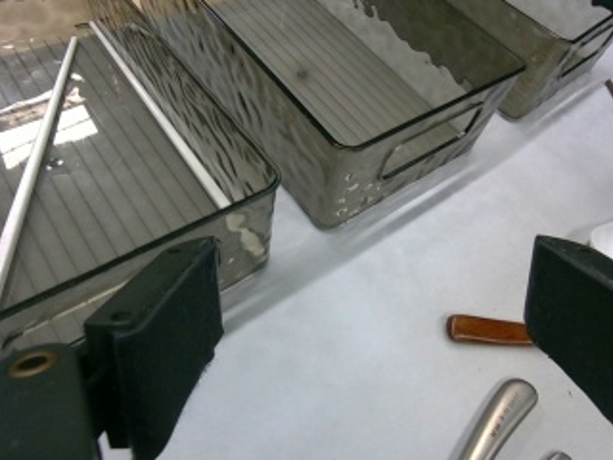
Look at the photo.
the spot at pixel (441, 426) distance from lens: 21 cm
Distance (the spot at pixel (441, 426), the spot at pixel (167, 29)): 33 cm
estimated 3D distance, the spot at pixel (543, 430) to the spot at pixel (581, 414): 3 cm
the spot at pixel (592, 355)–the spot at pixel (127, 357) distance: 8 cm
